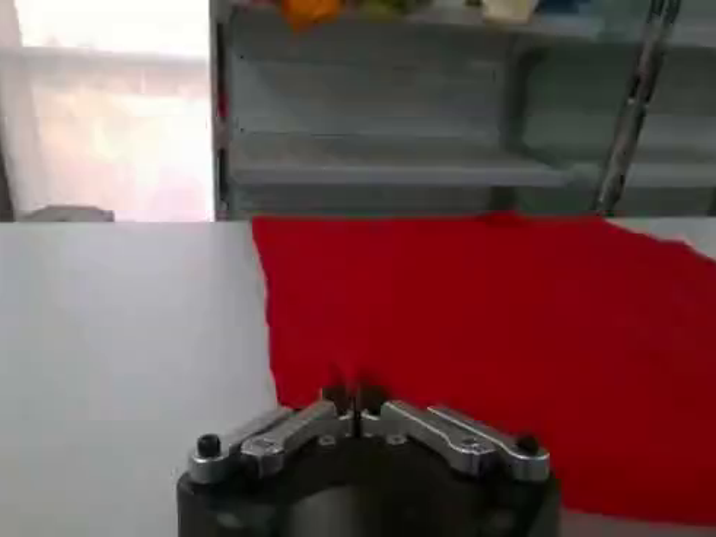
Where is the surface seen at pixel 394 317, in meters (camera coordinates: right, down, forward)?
(0.028, 0.039, 0.390)

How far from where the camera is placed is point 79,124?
1.457 m

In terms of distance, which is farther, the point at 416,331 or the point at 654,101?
the point at 654,101

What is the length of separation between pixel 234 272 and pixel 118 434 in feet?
0.705

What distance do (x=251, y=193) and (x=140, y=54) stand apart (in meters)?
0.536

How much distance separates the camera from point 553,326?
40.4 centimetres

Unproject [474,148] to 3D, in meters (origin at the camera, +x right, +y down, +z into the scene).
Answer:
(0.352, -0.366, 1.500)

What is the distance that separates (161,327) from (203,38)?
4.432 feet

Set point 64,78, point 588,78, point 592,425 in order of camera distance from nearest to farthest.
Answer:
point 592,425 → point 64,78 → point 588,78

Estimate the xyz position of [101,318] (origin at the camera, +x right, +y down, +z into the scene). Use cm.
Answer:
(-19.4, 3.8, 34.9)

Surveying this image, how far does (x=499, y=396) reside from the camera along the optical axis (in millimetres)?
312

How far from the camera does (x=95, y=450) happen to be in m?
0.237

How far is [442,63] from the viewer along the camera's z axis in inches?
57.89

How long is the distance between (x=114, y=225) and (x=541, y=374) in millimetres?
458

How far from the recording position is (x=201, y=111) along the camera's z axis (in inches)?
59.42

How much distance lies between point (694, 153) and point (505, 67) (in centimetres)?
80.4

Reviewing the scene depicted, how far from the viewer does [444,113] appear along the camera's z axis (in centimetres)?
153.6

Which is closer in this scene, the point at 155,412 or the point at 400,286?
the point at 155,412

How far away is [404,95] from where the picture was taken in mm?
1479

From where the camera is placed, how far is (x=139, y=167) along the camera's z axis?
153.5 centimetres

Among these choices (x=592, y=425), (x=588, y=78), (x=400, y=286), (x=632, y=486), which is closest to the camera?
(x=632, y=486)

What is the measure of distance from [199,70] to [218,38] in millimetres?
230

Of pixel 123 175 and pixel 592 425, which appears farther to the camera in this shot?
pixel 123 175
